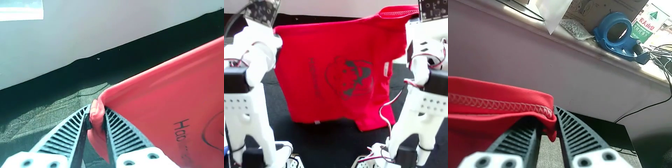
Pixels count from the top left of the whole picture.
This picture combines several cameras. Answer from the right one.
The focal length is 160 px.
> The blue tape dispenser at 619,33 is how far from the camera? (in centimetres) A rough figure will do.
39cm.
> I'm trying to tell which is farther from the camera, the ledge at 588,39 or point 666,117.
Point 666,117.
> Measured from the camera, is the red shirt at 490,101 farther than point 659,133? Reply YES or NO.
NO.
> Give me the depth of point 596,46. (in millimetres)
396mm.
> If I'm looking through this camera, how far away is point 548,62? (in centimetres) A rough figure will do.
44cm.
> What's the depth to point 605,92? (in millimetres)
515mm.
